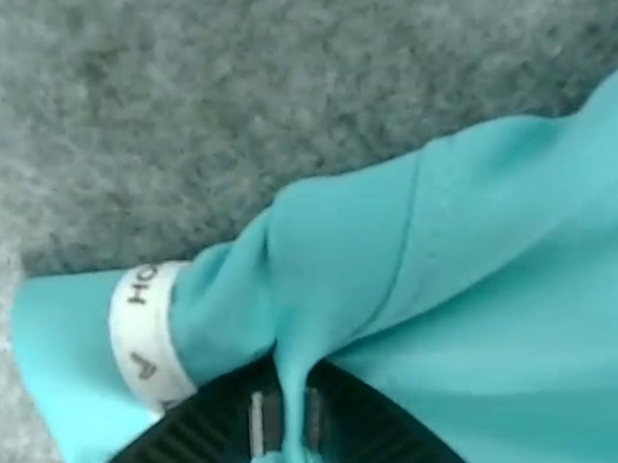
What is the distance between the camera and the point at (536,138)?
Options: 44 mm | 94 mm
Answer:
94 mm
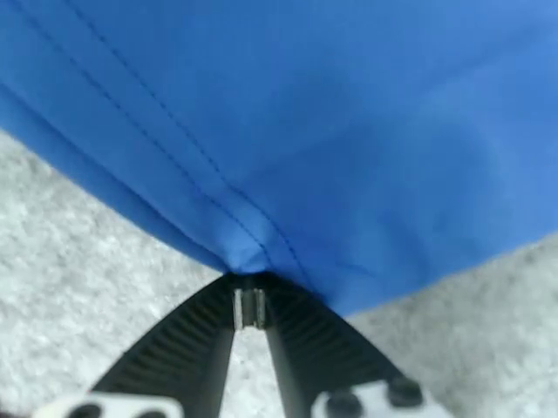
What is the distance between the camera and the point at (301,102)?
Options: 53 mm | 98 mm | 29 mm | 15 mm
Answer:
98 mm
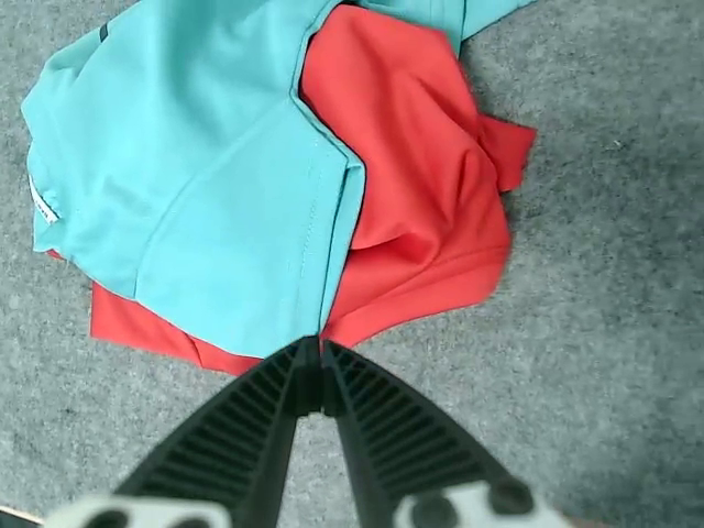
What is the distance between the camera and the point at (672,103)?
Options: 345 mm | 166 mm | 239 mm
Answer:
239 mm
